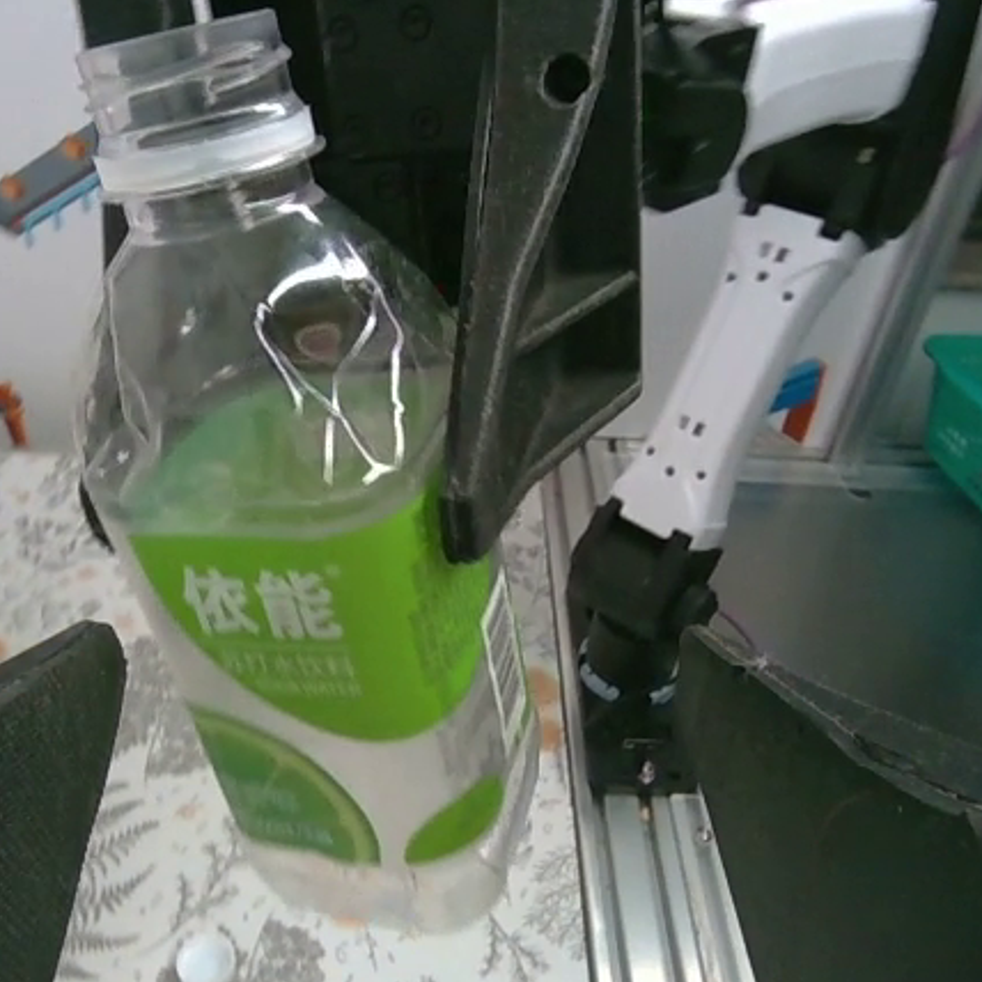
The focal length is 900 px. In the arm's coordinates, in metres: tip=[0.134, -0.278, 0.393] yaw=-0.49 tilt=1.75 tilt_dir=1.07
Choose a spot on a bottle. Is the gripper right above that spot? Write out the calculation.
Bottle: pixel (262, 418)
Going straight down, the gripper lands at: (395, 642)
Offset right in the image ≈ -0.018 m
Offset up in the image ≈ 0.006 m
Image right, in the arm's axes = (cos(yaw), sin(yaw)) = (cos(-0.49), sin(-0.49)) = (0.882, -0.471)
Image up, in the arm's axes = (-sin(yaw), cos(yaw)) = (0.471, 0.882)
Move = offset right × image right + offset up × image up = -0.018 × (0.882, -0.471) + 0.006 × (0.471, 0.882) = (-0.013, 0.014) m
Goal = tip + move = (0.134, -0.278) + (-0.013, 0.014) = (0.121, -0.264) m
Distance to move = √((-0.013)² + 0.014²) = 0.019 m
Lined up (within 0.02 m)? 0.019 < 0.02, so yes
